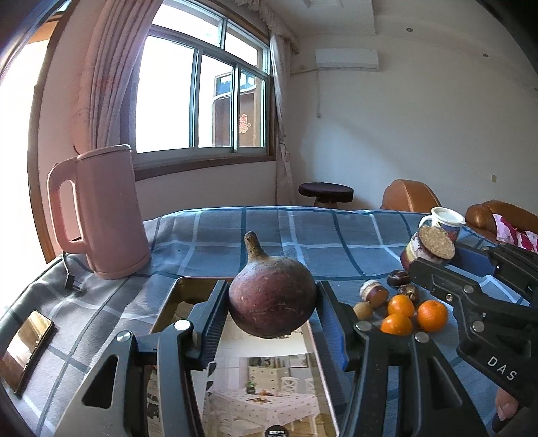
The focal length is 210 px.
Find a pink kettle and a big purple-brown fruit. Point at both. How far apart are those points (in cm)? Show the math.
Pink kettle: pixel (114, 244), depth ≈ 28.4 cm
Big purple-brown fruit: pixel (271, 294), depth ≈ 9.2 cm
Difference in the image plane ≈ 27.1 cm
Depth difference = 28.4 − 9.2 = 19.2 cm
Straight-line distance = √(difference in the image plane² + depth difference²) = √(27.1² + 19.2²) = 33.2 cm
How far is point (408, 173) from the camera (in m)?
2.043
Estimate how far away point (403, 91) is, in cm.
167.7
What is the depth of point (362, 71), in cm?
180.4
